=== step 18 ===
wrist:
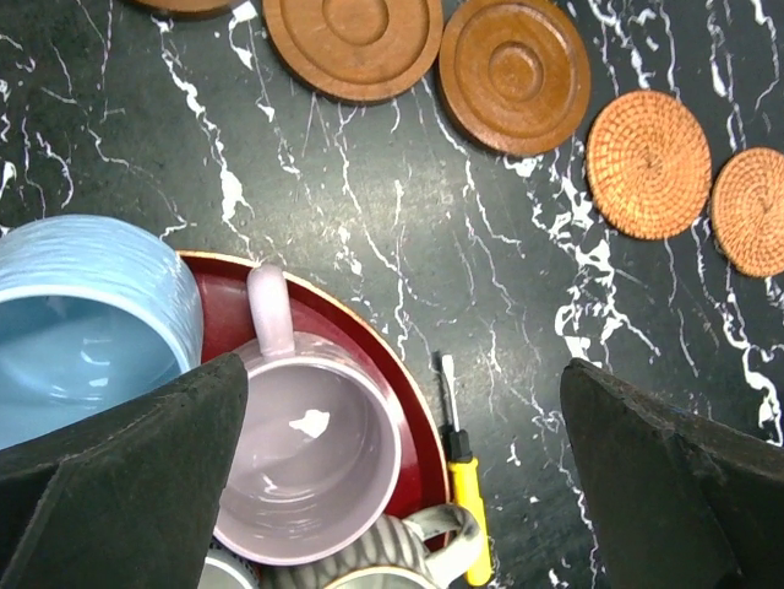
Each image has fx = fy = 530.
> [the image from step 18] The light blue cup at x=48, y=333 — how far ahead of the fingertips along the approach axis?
0.069m
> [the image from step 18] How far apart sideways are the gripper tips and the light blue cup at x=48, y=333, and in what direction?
left: 0.175m
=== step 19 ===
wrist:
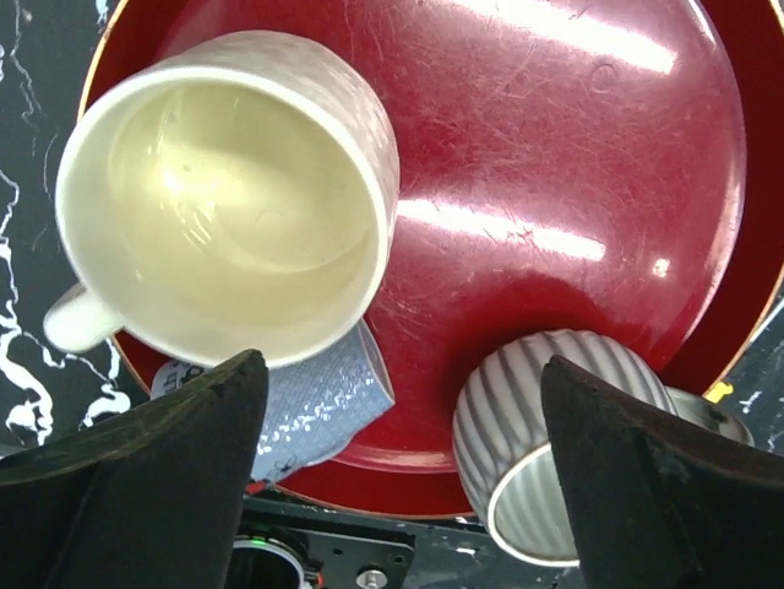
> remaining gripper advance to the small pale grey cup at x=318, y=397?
0.024m
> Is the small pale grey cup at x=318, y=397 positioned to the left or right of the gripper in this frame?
left
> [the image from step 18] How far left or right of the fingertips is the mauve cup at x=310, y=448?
left: 0.051m
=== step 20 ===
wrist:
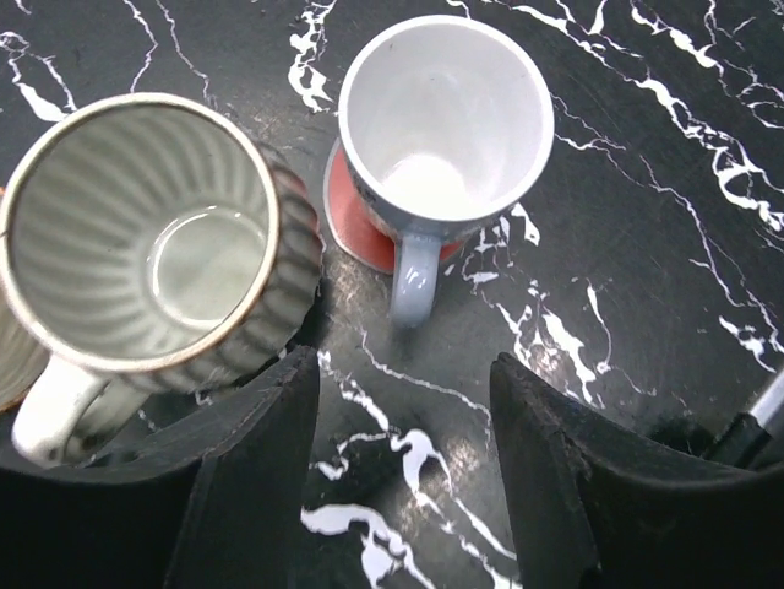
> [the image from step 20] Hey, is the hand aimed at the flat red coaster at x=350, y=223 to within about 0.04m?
no
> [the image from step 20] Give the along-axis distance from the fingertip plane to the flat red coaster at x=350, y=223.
0.106m
